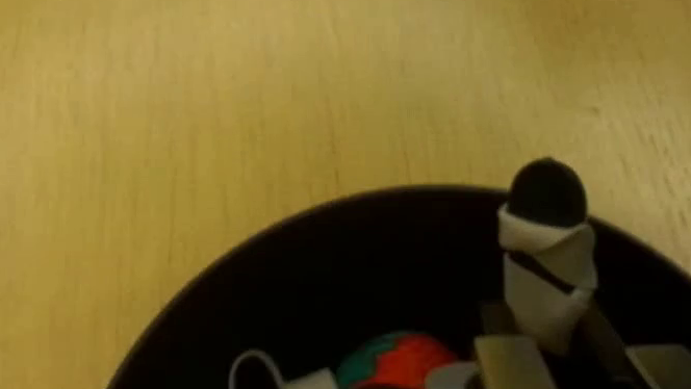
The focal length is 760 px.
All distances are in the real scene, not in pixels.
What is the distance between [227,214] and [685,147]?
0.559ft

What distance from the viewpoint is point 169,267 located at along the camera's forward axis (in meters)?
0.28

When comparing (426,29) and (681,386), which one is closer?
(681,386)

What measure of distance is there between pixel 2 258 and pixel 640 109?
0.795 feet

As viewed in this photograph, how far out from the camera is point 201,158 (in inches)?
11.69

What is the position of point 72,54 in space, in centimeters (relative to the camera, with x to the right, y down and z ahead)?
(-11.2, -5.7, 32.8)

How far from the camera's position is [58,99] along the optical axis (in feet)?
1.04

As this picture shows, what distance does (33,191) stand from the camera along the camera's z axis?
11.73 inches

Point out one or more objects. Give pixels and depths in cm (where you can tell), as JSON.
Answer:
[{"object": "dark bowl", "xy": [316, 283], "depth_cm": 21.8}, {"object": "pale beige band", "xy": [554, 262]}, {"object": "red-and-green ball", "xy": [409, 359], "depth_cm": 20.4}]

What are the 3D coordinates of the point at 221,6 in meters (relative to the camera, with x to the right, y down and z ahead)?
(-0.052, -0.079, 0.333)

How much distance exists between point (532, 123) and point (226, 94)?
0.12 meters

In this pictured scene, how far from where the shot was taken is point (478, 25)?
12.34 inches

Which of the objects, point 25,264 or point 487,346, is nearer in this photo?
point 487,346

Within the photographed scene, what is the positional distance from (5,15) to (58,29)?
0.086 ft

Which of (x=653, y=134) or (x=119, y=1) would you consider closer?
(x=653, y=134)

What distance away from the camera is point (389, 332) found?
0.765ft

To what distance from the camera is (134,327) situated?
0.27 metres

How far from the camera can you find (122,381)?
0.621 feet
